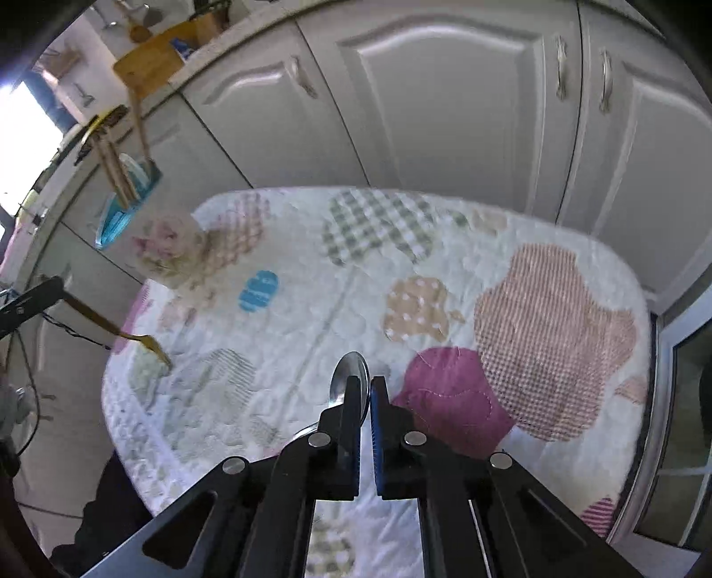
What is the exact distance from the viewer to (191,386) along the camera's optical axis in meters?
0.21

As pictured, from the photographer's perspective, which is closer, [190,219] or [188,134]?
[190,219]

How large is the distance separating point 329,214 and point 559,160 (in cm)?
41.7

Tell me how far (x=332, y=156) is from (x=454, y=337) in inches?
22.79

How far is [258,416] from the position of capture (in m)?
0.18

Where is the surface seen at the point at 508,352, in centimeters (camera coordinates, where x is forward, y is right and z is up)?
(14.6, 8.9, -2.2)

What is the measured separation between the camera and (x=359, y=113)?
0.43 metres

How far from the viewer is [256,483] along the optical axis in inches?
2.53

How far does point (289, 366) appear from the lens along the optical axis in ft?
0.62

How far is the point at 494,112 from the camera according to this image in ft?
1.02

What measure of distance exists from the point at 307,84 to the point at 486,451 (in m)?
0.61

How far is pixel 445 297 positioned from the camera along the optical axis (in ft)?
0.57

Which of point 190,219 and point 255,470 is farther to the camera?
point 190,219

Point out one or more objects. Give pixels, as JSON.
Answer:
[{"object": "silver spoon", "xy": [345, 366]}, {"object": "fork", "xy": [120, 332]}]

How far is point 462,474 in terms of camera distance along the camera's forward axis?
6.0cm

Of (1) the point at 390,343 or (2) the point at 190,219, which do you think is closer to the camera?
(1) the point at 390,343

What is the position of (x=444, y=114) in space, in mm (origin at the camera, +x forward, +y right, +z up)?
(361, 146, 345)

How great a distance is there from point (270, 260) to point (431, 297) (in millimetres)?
153
